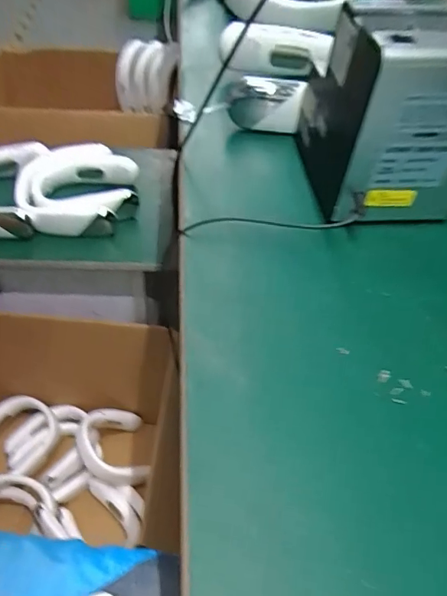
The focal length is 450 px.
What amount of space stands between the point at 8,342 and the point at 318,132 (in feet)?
2.48

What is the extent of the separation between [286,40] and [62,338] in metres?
0.63

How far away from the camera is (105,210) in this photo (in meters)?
0.90

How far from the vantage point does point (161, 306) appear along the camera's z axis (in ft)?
4.46

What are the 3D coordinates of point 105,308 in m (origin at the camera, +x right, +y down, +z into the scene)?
(-0.367, 0.050, 1.378)

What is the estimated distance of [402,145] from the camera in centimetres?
47.9

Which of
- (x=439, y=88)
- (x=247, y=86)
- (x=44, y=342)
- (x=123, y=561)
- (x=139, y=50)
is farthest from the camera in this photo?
(x=139, y=50)

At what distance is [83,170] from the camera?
103.3cm

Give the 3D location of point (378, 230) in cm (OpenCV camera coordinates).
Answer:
(15.5, -5.5, 52.1)

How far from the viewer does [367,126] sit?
18.59 inches

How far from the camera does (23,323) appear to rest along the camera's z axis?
929mm

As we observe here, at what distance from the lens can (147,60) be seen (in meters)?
1.67

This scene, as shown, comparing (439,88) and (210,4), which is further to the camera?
(210,4)

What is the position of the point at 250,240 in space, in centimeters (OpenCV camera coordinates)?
(2.3, -4.7, 49.4)

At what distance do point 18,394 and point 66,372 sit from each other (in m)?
0.19

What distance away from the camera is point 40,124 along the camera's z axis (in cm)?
144.2

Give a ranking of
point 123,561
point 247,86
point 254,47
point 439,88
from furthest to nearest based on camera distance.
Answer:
1. point 254,47
2. point 247,86
3. point 439,88
4. point 123,561

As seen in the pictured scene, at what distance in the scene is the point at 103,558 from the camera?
34.7cm

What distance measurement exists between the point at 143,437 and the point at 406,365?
3.070 feet

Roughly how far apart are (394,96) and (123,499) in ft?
2.95

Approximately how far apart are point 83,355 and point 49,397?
231 millimetres

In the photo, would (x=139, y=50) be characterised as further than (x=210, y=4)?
Yes
